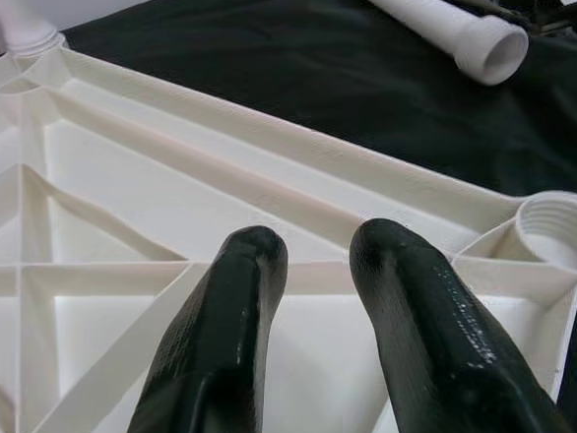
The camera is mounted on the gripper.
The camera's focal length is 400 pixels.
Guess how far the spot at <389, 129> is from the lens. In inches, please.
The spot at <389, 129> sits about 11.5 in away.
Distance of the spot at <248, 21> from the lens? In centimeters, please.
Roughly 42.7 cm from the viewpoint.
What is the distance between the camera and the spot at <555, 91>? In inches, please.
It's 12.0 in away.
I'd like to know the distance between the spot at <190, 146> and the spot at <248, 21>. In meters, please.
Estimated: 0.242 m.
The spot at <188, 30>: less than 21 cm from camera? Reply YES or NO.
NO
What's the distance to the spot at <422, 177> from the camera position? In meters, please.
0.206 m or so.
